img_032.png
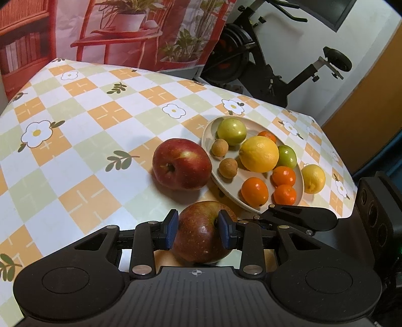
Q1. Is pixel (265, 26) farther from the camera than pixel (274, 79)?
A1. yes

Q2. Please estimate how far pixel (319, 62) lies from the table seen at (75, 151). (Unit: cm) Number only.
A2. 128.7

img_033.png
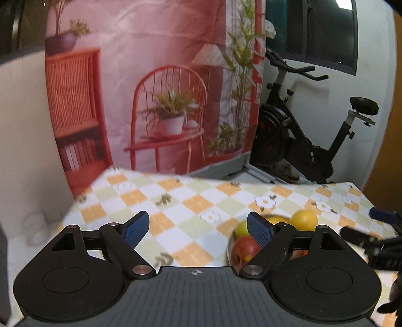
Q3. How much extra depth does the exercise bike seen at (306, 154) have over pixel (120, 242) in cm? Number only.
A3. 106.1

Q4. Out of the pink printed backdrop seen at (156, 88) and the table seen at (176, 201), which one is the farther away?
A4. pink printed backdrop

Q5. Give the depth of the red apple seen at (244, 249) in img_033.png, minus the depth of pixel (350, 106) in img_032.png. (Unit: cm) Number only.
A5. -39.7

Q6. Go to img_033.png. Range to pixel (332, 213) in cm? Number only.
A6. 40.8

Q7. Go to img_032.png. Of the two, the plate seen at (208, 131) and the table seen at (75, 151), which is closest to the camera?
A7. table

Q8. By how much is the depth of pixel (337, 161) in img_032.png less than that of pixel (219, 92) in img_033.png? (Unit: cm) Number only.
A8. 50.9

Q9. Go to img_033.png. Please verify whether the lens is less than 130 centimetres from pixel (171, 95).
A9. yes

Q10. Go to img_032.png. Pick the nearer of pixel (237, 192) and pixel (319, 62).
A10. pixel (237, 192)

